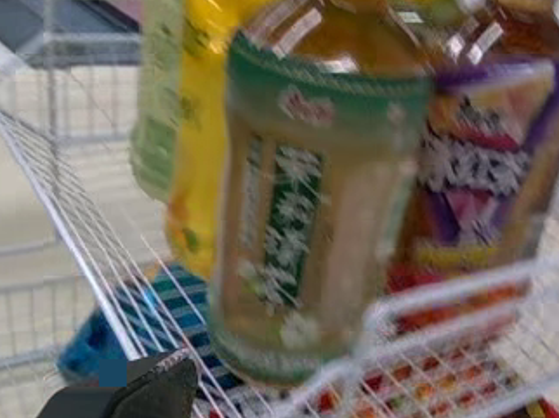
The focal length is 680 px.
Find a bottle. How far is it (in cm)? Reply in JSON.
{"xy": [328, 82], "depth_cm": 17.3}
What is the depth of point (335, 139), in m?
0.181
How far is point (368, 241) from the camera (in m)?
0.207
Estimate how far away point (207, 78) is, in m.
0.233
